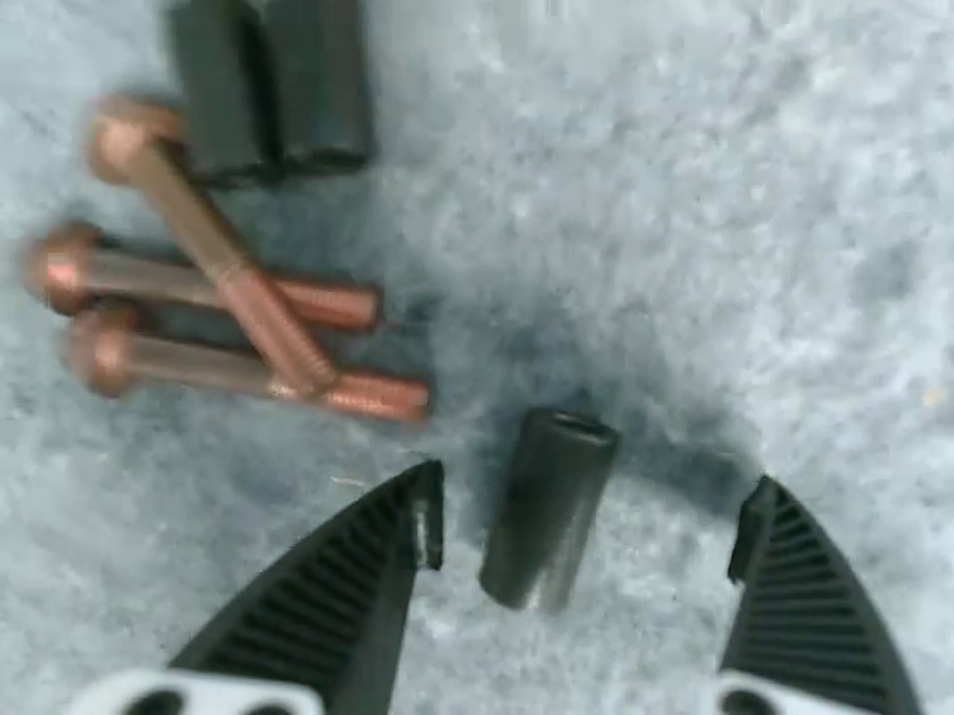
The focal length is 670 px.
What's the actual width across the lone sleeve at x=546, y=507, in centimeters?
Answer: 1.6 centimeters
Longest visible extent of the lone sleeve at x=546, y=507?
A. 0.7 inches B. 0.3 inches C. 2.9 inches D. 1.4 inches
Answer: D.
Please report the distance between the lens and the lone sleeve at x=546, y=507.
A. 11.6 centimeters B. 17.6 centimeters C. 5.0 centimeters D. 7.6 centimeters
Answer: A.
